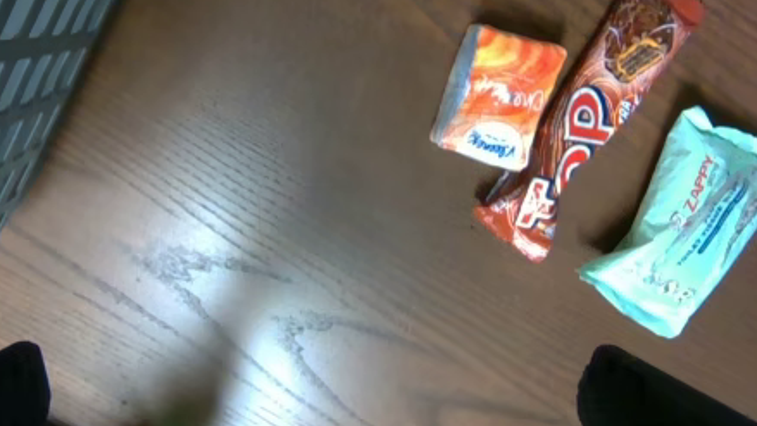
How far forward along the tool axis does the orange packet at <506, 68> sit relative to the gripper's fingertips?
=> 234 mm.
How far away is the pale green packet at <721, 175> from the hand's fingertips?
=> 315 mm.
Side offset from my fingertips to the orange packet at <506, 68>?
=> 109 mm right.
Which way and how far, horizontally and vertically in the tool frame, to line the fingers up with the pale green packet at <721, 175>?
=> 229 mm right and 62 mm down.
